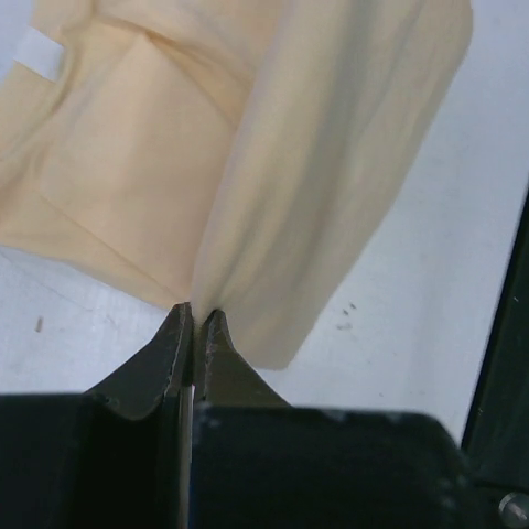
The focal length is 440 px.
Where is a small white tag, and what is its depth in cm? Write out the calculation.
Pixel: (41, 54)
Opposite edges: (21, 42), (60, 65)
Apparent span = sqrt((60 - 21)^2 + (65 - 42)^2) = 45 px
Actual span: about 3.2 cm
Depth = focal length * actual span / apparent span = 440 * 3.2 / 45 = 31.3 cm
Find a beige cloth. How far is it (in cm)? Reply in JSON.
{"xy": [217, 151], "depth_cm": 31.6}
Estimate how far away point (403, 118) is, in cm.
27.9
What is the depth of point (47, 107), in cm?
30.7
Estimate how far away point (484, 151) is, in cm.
32.7
